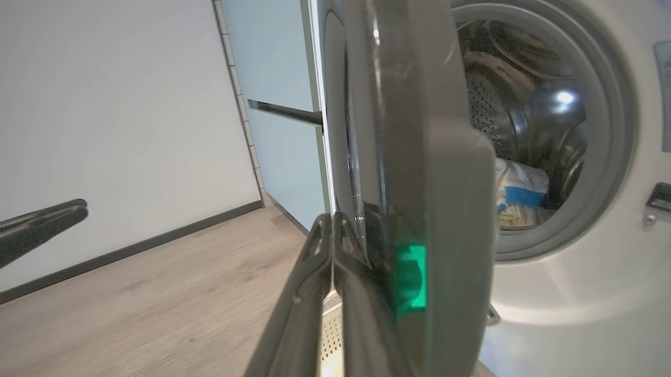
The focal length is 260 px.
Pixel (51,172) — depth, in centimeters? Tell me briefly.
Seen from the camera, pixel (51,172) lies at a depth of 84.6 centimeters.
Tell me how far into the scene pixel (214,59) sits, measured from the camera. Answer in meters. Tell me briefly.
Pixel (214,59) has a depth from the camera of 1.008 meters.
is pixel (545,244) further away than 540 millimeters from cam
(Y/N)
N
